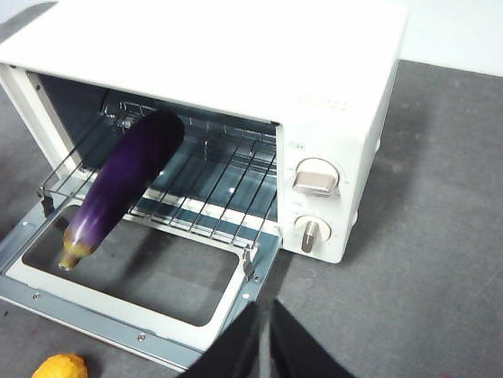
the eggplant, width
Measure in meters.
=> about 0.05 metres
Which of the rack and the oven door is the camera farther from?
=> the rack
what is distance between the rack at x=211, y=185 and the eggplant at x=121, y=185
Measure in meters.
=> about 0.13 metres
